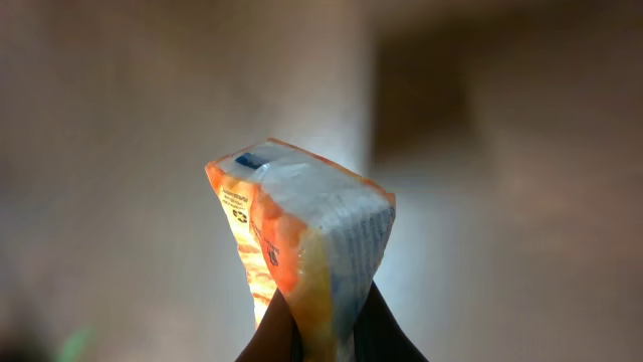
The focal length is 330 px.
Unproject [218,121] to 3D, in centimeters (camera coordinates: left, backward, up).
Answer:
(5.6, -18.3, 3.3)

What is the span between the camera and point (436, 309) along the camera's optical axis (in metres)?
0.175

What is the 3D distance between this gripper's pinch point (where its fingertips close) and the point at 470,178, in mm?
94

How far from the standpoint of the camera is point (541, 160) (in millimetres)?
136

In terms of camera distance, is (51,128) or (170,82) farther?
(51,128)

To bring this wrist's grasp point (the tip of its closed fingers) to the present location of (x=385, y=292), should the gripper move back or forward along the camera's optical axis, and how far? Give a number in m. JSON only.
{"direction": "forward", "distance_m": 0.087}

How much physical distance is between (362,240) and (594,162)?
0.392 feet

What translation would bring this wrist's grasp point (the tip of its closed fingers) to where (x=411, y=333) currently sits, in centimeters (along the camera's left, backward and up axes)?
(-5.3, -9.1, -5.3)

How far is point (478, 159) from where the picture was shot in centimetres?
14.4

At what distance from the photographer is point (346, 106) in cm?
15.6

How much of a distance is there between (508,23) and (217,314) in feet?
0.795

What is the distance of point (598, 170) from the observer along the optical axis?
13.0 cm

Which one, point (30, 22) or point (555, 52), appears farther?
point (30, 22)

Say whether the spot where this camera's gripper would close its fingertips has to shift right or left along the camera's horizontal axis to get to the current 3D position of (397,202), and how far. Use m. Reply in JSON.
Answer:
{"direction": "right", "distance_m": 0.040}

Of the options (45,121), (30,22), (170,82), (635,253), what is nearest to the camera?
(635,253)

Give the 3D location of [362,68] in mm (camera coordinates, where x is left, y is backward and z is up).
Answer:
(-20, -148, 50)

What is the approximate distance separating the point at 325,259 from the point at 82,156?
0.238 metres

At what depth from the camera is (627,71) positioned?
0.118m

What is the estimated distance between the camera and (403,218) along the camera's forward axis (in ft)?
0.540

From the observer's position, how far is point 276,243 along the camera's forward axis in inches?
2.82

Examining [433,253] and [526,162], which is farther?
[433,253]

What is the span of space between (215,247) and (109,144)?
0.100 meters

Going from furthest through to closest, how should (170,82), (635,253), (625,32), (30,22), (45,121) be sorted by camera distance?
(45,121), (30,22), (170,82), (635,253), (625,32)

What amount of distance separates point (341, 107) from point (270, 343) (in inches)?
4.67

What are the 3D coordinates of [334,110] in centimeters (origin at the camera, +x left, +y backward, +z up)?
(-0.8, -15.9, 3.4)

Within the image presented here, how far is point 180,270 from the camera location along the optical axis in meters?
0.234
